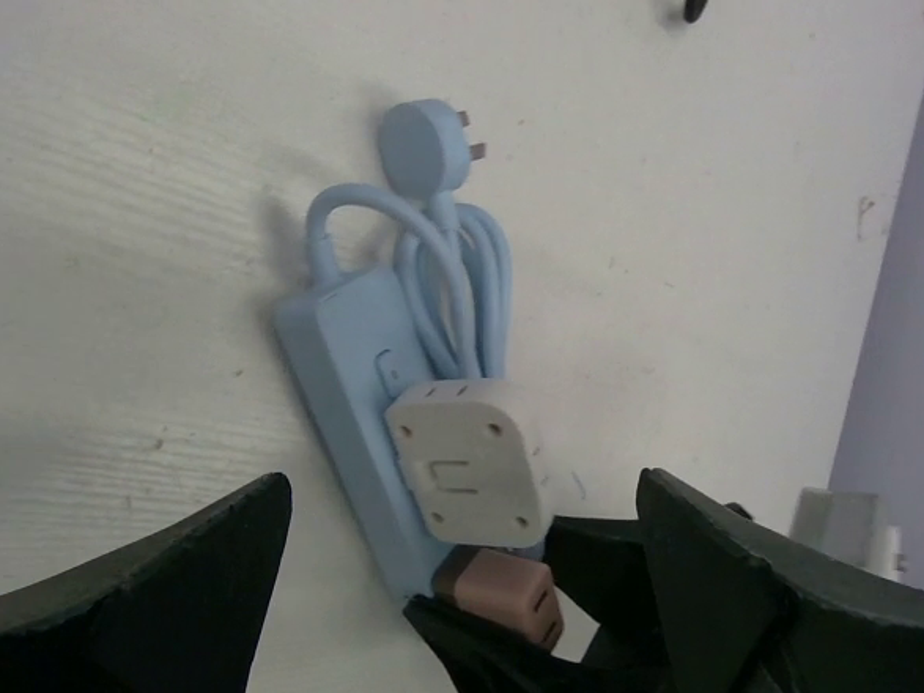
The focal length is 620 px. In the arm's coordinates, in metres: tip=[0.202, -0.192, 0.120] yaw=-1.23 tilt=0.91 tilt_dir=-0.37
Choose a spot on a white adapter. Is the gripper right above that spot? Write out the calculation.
White adapter: at (468, 441)
Going straight down, the gripper lands at: (277, 399)
Offset right in the image ≈ 0.042 m
Offset up in the image ≈ -0.008 m
Image right, in the arm's axes = (cos(yaw), sin(yaw)) = (cos(-1.23), sin(-1.23)) = (0.334, -0.942)
Image up, in the arm's axes = (-sin(yaw), cos(yaw)) = (0.942, 0.334)
Move = offset right * image right + offset up * image up = 0.042 * (0.334, -0.942) + (-0.008) * (0.942, 0.334) = (0.006, -0.042) m
Target = tip + move = (0.202, -0.192) + (0.006, -0.042) = (0.208, -0.234) m
Distance to move = sqrt(0.006^2 + (-0.042)^2) = 0.042 m
Lined up (within 0.02 m)? 0.042 >= 0.02, so no
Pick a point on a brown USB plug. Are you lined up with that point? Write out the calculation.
Brown USB plug: at (507, 589)
Going straight down, the gripper lands at: (277, 399)
Offset right in the image ≈ 0.059 m
Offset up in the image ≈ -0.071 m
Image right, in the arm's axes = (cos(yaw), sin(yaw)) = (cos(-1.23), sin(-1.23)) = (0.334, -0.942)
Image up, in the arm's axes = (-sin(yaw), cos(yaw)) = (0.942, 0.334)
Move = offset right * image right + offset up * image up = 0.059 * (0.334, -0.942) + (-0.071) * (0.942, 0.334) = (-0.047, -0.079) m
Target = tip + move = (0.202, -0.192) + (-0.047, -0.079) = (0.155, -0.271) m
Distance to move = sqrt((-0.047)^2 + (-0.079)^2) = 0.092 m
Lined up (within 0.02 m)? 0.092 >= 0.02, so no
